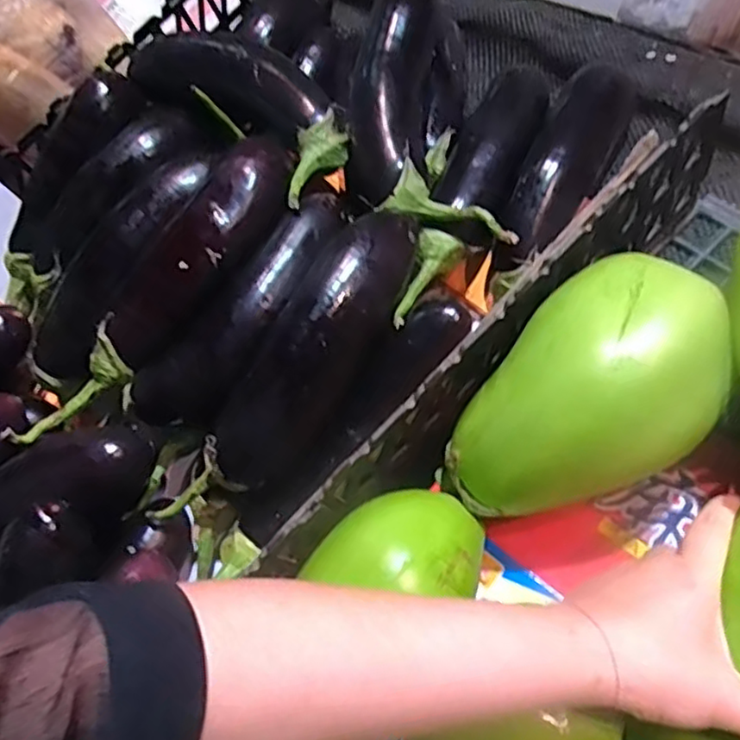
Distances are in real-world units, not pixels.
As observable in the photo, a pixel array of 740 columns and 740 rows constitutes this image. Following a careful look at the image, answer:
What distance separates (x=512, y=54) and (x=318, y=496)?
499 mm

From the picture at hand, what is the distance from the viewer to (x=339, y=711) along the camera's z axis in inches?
9.46

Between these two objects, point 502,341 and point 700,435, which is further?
point 502,341

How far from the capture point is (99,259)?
51.6 cm

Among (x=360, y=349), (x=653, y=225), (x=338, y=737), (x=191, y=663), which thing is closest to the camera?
(x=191, y=663)

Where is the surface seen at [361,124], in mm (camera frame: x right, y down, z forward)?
(-7, -199, 522)

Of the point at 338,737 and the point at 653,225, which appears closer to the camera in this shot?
the point at 338,737

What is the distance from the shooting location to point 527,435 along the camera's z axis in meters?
0.368

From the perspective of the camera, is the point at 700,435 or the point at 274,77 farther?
the point at 274,77

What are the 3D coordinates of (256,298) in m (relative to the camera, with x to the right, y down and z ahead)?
(-0.081, -0.051, 0.461)

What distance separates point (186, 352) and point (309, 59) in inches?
13.87

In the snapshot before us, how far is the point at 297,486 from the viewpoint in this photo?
452 mm

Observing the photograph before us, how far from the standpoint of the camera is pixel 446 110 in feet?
1.840

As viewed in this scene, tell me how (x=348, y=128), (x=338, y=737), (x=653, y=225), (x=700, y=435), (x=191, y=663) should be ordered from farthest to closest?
(x=348, y=128) > (x=653, y=225) > (x=700, y=435) > (x=338, y=737) > (x=191, y=663)

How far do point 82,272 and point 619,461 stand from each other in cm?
42.5

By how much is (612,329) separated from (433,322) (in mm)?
123

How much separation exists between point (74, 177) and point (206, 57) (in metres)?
0.156

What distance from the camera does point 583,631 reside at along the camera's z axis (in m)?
0.278

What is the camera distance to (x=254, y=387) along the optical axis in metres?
0.418

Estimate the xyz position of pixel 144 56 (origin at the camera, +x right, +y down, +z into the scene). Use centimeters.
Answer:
(-20.7, -28.8, 59.3)

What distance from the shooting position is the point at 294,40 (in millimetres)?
670

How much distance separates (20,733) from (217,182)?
38.7cm

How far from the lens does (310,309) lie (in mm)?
420
